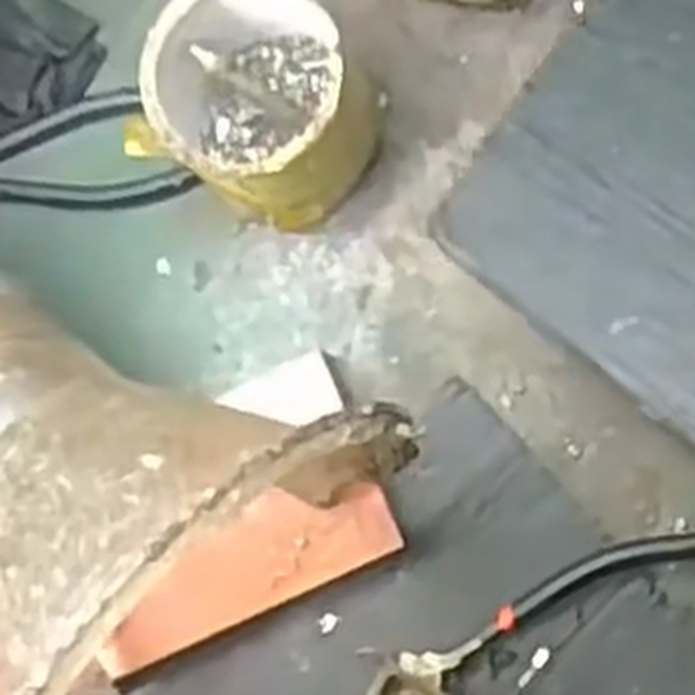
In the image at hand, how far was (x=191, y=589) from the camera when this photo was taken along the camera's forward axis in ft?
1.96

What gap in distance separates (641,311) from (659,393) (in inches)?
1.38

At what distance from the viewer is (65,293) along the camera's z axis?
668 millimetres

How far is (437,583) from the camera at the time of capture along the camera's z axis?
0.60 meters

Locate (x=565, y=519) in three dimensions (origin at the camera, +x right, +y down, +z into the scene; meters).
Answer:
(0.092, 0.072, 0.593)

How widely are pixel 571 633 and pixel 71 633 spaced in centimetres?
23.3

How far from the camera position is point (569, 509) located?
1.944 ft

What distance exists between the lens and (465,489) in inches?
23.66

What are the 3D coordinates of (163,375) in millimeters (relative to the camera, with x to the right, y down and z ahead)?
(-81, 13, 649)

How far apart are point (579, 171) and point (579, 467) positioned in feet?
0.41

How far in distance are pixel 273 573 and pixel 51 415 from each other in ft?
0.43

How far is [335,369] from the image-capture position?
0.61m

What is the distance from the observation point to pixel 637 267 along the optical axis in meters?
0.58

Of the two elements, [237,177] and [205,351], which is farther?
[205,351]

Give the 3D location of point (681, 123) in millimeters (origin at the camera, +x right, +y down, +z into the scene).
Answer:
(136, -91, 580)

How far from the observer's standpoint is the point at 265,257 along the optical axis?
0.64m

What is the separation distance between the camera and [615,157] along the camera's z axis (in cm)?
59.0

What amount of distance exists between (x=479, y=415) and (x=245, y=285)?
0.12m

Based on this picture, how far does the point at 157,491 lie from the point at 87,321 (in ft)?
0.69
